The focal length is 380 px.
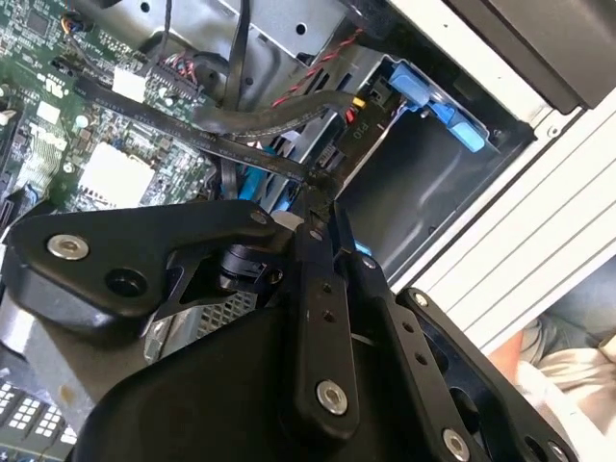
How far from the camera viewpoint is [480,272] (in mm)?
395

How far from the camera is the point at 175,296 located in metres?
0.093

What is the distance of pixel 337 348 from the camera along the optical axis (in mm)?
75

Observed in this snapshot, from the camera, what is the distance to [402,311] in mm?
98

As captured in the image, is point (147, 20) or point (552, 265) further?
point (552, 265)

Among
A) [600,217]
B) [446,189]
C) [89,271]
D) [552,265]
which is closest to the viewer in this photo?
[89,271]

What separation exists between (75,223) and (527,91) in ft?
0.493

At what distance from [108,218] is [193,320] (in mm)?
151

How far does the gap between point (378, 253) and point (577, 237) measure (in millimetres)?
287

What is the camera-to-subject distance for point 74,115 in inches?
10.79

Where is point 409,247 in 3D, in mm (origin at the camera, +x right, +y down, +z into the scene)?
(52, 9, 193)

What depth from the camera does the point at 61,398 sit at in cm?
6.3

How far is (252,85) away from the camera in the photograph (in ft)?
0.927

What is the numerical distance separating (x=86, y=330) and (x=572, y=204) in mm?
416

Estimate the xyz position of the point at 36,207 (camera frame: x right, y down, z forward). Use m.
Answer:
(-0.197, -0.017, 0.274)

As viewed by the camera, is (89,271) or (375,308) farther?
(375,308)

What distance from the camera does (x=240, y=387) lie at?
0.217 ft
